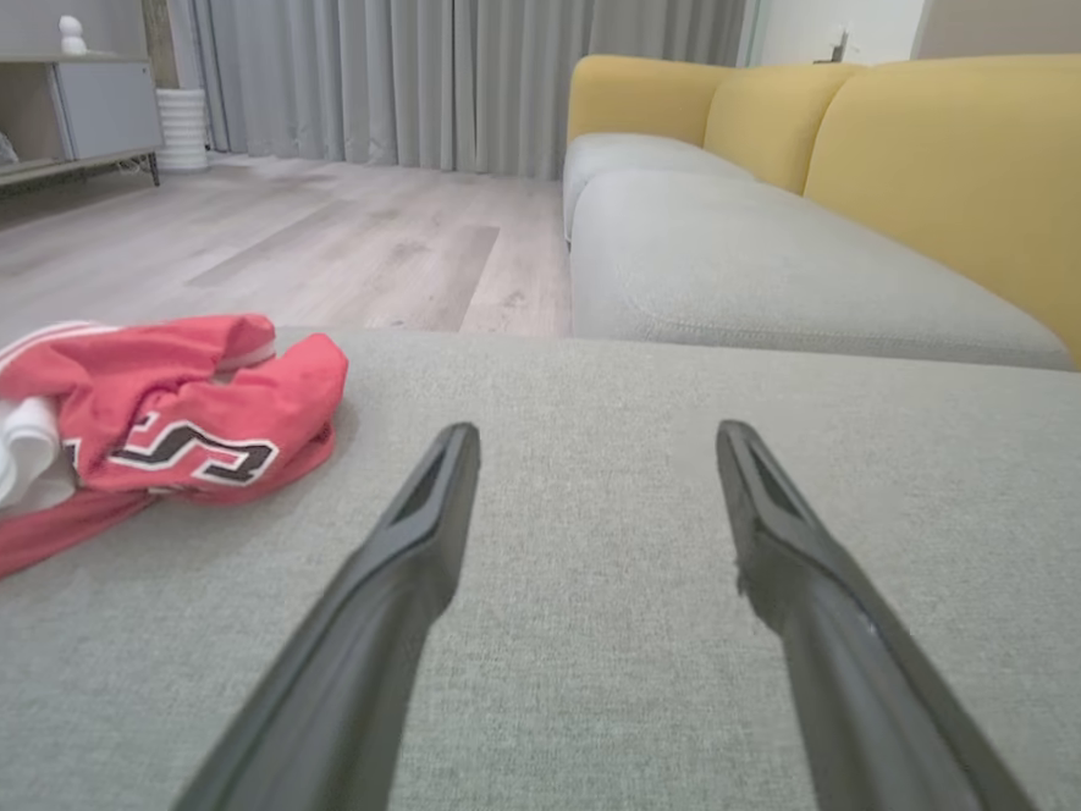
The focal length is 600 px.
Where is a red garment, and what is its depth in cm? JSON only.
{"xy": [176, 434], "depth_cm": 22.6}
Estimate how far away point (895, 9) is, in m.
1.779
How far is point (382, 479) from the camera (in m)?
0.275
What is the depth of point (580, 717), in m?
0.184
